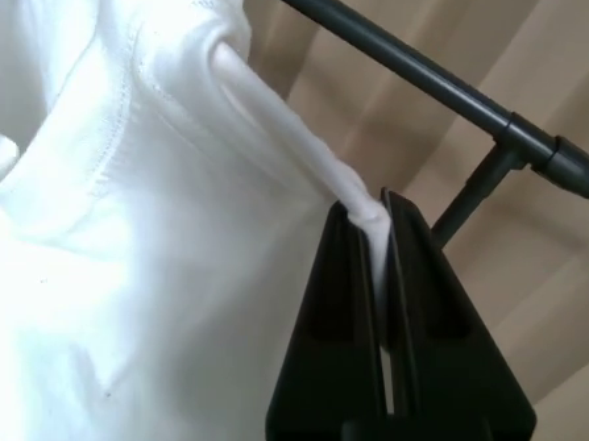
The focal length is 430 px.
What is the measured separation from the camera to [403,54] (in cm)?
27.2

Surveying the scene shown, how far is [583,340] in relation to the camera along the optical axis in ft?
1.972

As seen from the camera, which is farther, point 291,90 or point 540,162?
point 291,90

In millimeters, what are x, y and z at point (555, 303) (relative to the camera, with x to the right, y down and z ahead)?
(392, 125, 593)

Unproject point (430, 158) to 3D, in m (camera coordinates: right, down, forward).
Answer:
(0.185, -0.084, 0.560)

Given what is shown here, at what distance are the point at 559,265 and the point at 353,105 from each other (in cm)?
36.8

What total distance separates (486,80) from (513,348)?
45.0 cm

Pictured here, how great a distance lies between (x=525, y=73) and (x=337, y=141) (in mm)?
259

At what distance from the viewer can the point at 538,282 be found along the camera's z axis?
0.590 metres

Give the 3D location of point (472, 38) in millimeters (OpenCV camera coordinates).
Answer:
(204, -208, 466)

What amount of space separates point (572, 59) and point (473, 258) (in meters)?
0.303

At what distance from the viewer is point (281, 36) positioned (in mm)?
567

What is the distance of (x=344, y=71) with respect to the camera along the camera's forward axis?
0.560m

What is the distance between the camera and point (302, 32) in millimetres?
559

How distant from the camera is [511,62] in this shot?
1.511 ft

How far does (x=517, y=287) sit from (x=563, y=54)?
340 mm

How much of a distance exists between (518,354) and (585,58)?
47.9 centimetres

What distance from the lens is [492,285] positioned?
629 mm

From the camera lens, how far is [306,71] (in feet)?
1.908

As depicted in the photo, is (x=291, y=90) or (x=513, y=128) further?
(x=291, y=90)
